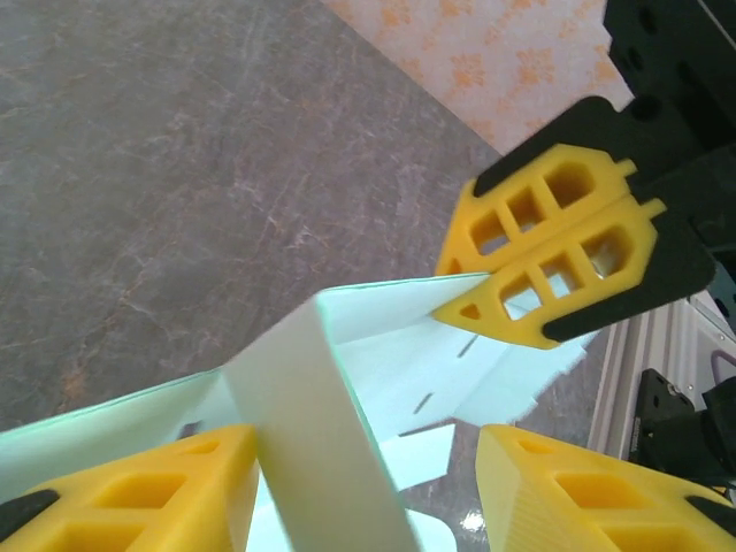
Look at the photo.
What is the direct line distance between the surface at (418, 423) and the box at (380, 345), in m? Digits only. 0.131
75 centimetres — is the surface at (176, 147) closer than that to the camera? yes
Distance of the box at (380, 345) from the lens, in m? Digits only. 0.146
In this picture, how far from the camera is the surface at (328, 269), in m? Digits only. 0.400
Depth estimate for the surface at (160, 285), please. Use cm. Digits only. 32.6
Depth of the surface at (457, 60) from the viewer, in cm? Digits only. 64.8
